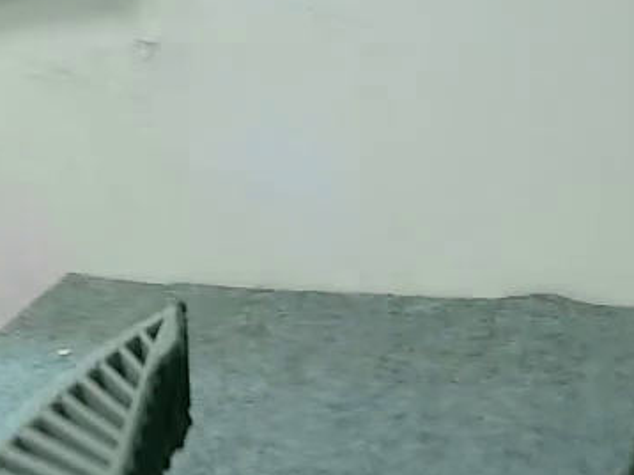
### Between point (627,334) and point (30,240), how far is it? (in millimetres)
~462 millimetres

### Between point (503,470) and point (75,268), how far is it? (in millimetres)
~405 millimetres

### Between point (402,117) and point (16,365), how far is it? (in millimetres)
~306 millimetres

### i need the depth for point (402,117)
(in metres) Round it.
~0.50 metres

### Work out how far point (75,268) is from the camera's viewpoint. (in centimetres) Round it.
~66 centimetres

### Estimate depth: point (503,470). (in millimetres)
~380 millimetres

